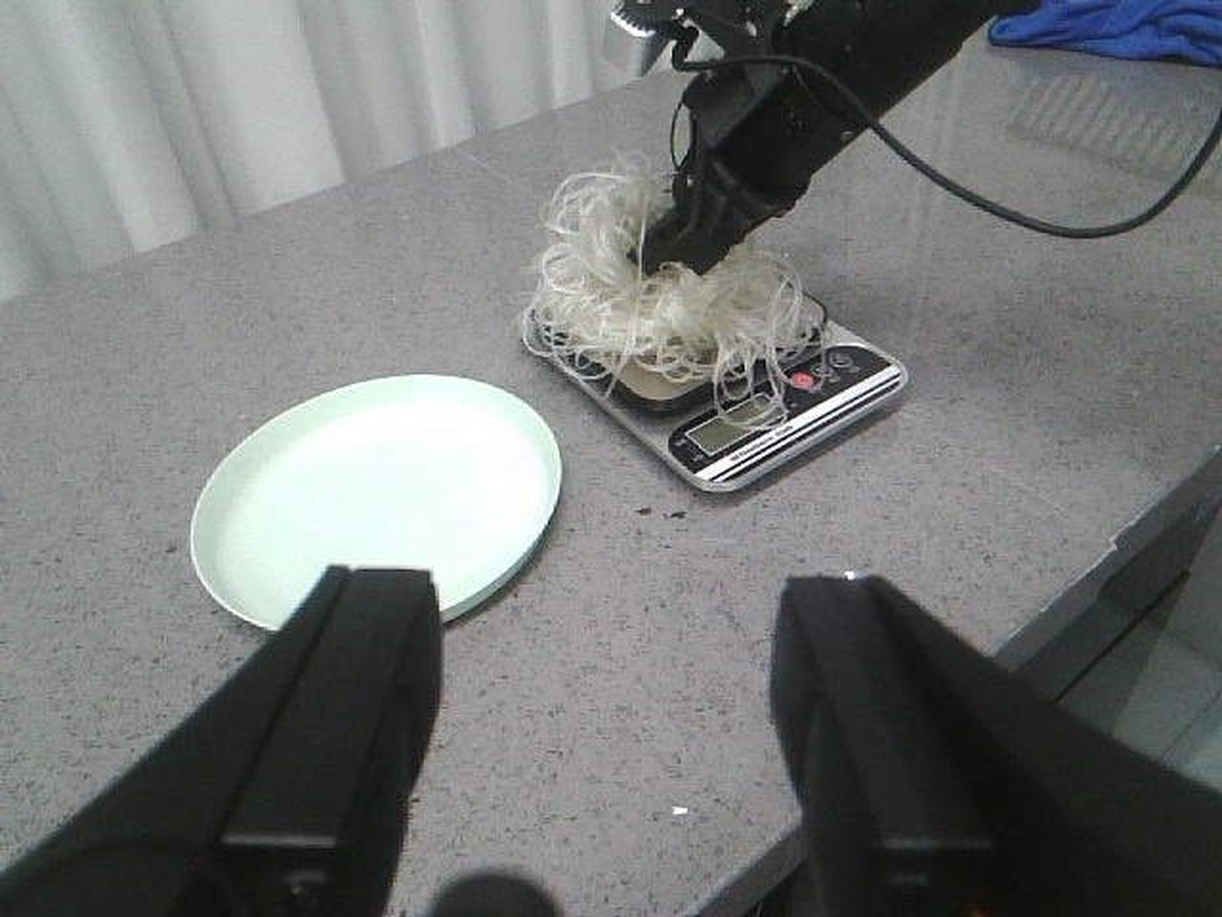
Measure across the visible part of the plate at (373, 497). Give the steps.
Actual span ≈ 18.3 cm
Opposite edges: (195, 509), (559, 492)
Apparent span = √((559 - 195)² + (509 - 492)²) = 364 px
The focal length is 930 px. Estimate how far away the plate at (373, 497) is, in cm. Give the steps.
Distance = focal length · actual span / apparent span = 930 · 18.3 / 364 = 46.8 cm
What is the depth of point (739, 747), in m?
0.371
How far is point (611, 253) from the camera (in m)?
0.495
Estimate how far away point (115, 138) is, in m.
0.687
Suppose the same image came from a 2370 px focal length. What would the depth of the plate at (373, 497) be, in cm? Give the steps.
Distance = focal length · actual span / apparent span = 2370 · 18.3 / 364 = 119.2 cm
